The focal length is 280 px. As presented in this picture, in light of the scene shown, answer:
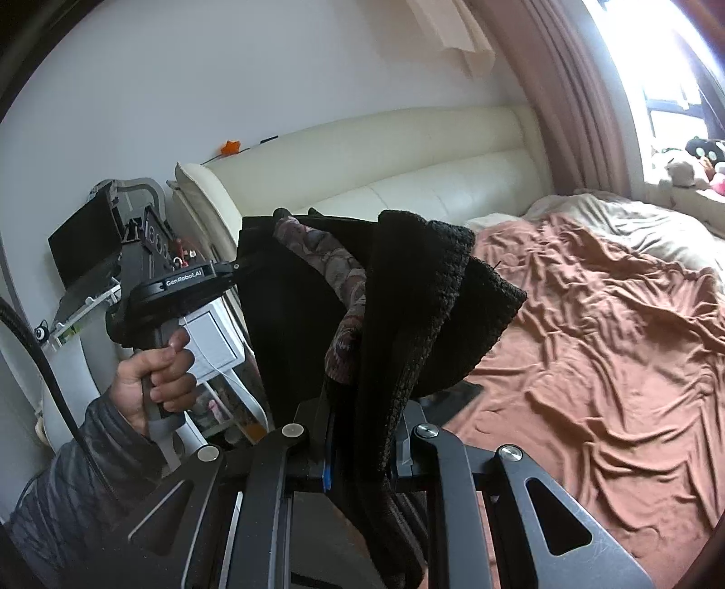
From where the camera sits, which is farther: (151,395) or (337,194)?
(337,194)

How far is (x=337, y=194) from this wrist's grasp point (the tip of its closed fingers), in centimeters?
95.1

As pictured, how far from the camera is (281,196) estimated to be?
90.1cm

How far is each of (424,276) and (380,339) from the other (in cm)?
2.0

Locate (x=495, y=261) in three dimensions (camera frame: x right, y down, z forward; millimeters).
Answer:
(365, -119, 700)

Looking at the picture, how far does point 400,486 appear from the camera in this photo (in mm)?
67

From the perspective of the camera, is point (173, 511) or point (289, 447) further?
point (289, 447)

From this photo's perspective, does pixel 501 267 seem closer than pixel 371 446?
No

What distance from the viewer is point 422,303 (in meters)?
0.07

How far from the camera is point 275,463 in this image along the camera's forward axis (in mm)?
63

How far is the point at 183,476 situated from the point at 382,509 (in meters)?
0.07

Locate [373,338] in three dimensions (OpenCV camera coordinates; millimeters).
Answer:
(4, 9, 75)

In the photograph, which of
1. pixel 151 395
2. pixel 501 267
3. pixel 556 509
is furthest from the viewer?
pixel 501 267

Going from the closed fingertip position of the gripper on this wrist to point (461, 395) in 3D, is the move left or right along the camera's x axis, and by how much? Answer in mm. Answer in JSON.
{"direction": "right", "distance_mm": 147}

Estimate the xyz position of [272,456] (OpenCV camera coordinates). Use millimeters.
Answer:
(-23, 40, 66)

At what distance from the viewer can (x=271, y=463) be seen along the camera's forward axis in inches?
2.48

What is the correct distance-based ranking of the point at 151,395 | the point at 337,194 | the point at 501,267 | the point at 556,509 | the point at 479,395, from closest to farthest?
the point at 556,509 < the point at 151,395 < the point at 479,395 < the point at 501,267 < the point at 337,194

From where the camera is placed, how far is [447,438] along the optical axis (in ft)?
0.24

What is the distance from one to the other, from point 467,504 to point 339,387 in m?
0.05

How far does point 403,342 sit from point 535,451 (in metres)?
0.39

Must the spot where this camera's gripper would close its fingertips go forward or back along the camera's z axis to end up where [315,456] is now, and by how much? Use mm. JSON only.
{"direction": "back", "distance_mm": 58}

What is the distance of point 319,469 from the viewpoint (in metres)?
0.07

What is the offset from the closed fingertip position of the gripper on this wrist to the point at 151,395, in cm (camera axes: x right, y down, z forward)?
(-19.1, 4.6, 7.3)

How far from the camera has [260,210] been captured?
2.882ft

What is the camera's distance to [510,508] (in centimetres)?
4.8
